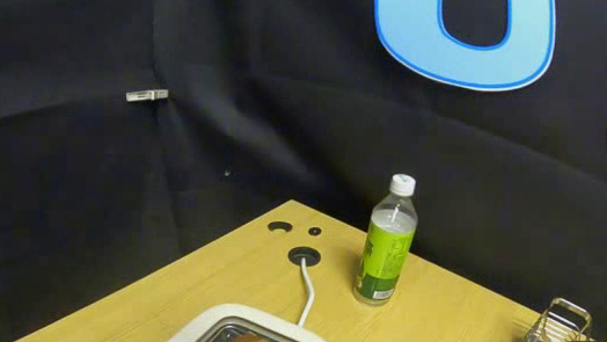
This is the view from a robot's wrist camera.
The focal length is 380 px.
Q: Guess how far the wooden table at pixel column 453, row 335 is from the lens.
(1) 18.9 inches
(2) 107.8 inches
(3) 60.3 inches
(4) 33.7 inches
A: (1)
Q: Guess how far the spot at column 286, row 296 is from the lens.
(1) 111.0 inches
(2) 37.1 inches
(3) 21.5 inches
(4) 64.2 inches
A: (3)
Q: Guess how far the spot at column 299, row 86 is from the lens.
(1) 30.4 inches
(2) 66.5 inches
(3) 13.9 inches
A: (1)
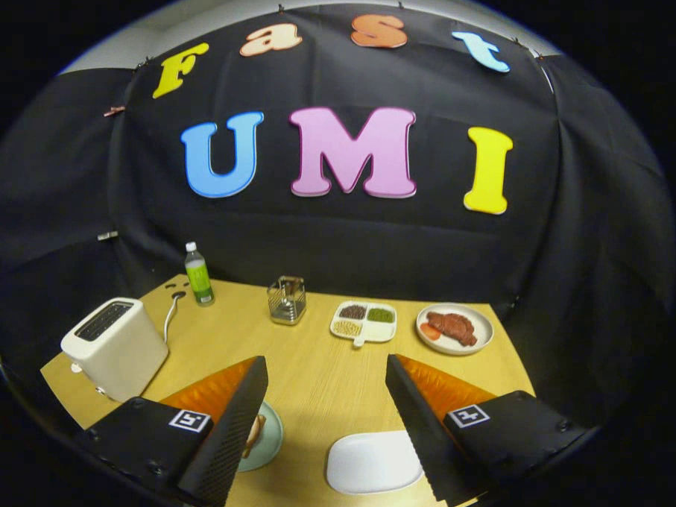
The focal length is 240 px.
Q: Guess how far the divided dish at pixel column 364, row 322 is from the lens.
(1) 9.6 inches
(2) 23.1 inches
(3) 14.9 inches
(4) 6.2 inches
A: (2)
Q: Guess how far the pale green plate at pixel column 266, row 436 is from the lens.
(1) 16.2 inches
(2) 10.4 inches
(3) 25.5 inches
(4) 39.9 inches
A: (2)
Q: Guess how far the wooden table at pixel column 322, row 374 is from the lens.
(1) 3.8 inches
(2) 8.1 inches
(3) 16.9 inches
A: (3)
